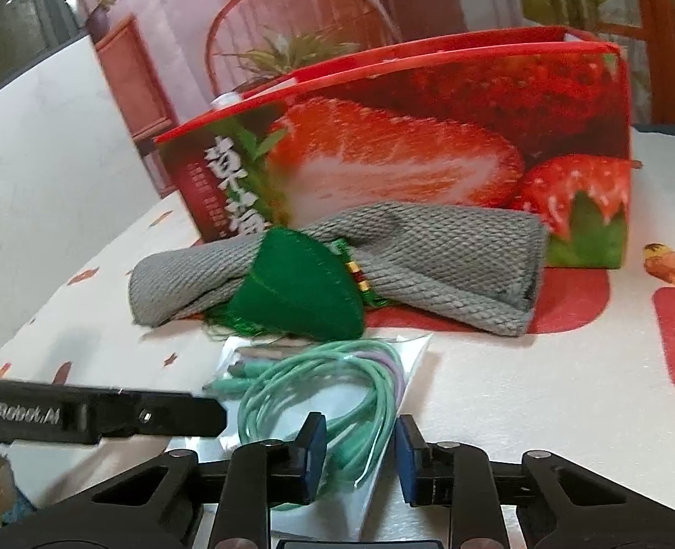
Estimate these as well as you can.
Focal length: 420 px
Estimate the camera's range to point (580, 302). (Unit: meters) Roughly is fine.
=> 0.20m.
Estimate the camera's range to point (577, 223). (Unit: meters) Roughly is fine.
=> 0.20m.
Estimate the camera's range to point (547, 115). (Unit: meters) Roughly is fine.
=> 0.18m.
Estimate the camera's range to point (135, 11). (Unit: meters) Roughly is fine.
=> 0.76m.
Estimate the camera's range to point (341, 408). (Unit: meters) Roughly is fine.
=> 0.17m.
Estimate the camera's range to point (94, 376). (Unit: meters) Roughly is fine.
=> 0.29m.
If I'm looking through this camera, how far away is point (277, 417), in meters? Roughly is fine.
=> 0.17m.
